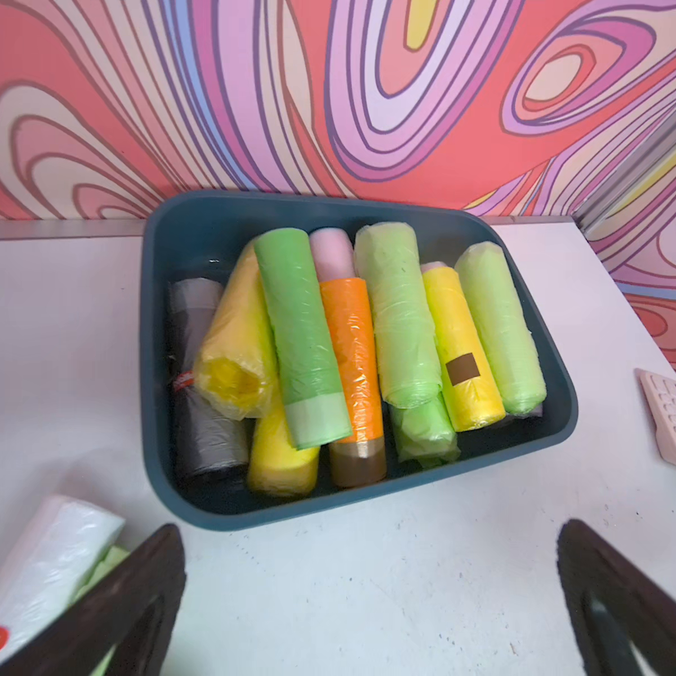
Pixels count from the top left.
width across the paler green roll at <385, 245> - 0.046 m.
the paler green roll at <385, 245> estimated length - 0.150 m.
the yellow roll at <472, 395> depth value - 0.297 m.
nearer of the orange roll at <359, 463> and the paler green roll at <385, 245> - The orange roll.
